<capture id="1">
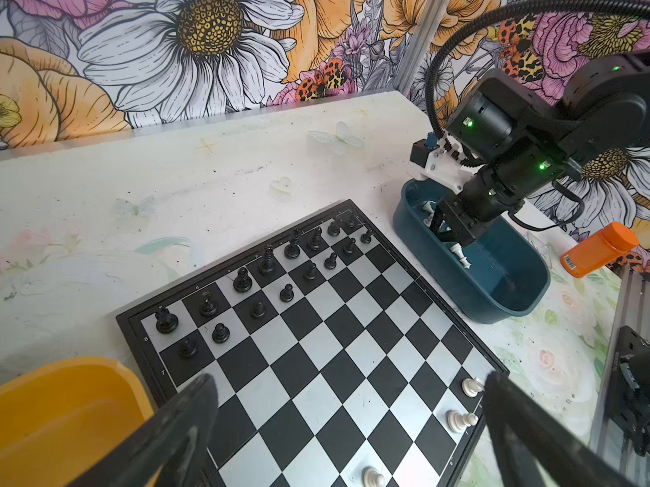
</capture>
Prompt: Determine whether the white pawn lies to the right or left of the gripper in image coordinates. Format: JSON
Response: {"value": "right"}

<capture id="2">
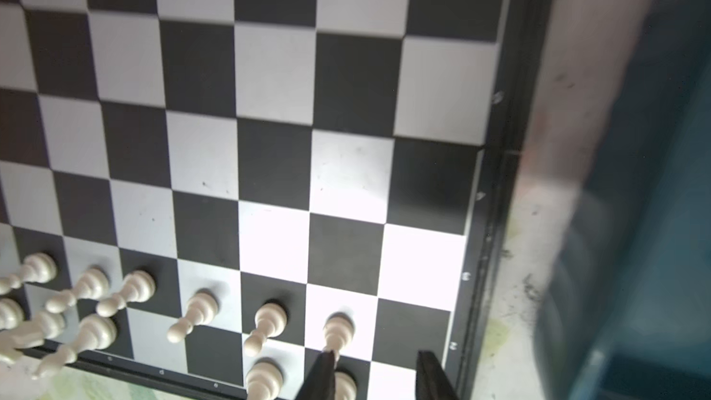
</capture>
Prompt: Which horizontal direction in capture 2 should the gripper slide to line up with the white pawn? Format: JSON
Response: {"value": "left"}

